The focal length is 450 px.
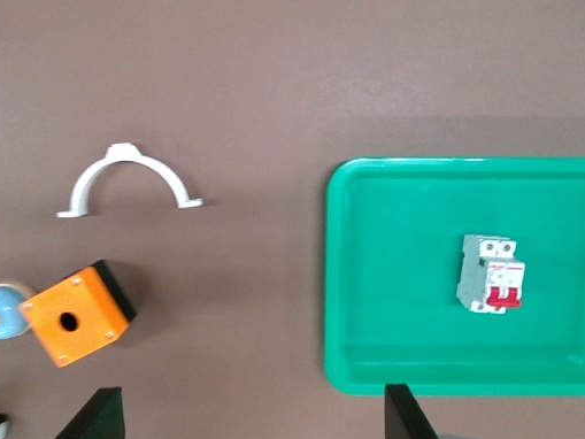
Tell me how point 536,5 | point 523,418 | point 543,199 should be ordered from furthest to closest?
point 523,418, point 543,199, point 536,5

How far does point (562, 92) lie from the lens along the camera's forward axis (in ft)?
1.516

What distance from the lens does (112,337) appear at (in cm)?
44.0

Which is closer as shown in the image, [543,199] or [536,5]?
[536,5]

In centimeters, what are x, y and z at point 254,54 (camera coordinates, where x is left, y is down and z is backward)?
(3.9, -16.7, -45.5)

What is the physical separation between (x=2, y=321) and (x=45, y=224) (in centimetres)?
11.2

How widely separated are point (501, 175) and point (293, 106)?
8.98 inches

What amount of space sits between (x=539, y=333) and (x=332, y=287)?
0.249 m

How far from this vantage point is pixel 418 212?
1.585ft

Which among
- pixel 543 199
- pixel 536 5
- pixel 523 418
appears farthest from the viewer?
pixel 523 418

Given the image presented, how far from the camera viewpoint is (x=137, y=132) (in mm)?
468

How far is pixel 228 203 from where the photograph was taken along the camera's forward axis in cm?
48.2

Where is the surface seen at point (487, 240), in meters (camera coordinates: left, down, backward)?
(-0.196, 0.022, -0.449)

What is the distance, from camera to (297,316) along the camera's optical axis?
19.87 inches

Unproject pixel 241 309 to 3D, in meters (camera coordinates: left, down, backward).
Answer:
(0.058, 0.103, -0.503)

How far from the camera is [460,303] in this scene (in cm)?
50.1

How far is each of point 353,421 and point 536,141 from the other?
1.235 feet

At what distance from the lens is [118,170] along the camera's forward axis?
47.5 centimetres

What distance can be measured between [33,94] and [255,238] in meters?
0.278

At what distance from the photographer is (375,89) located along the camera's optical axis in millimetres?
461

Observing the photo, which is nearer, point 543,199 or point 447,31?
point 447,31

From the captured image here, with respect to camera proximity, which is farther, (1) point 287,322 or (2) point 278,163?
(1) point 287,322

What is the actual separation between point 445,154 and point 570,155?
132 mm
